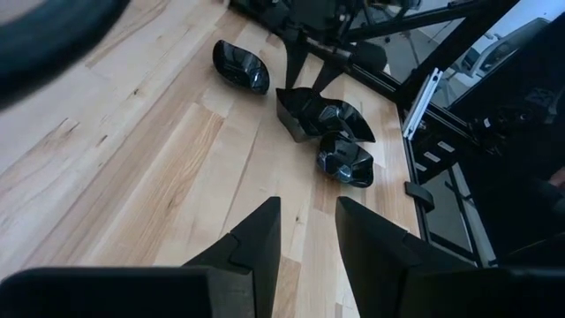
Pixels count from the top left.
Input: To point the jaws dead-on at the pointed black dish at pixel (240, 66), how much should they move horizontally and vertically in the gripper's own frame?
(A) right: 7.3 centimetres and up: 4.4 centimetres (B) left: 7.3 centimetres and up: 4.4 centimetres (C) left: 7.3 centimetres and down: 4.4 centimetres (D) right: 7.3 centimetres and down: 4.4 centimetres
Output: B
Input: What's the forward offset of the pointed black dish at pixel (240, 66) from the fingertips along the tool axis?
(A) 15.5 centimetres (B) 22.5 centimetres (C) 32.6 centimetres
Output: C
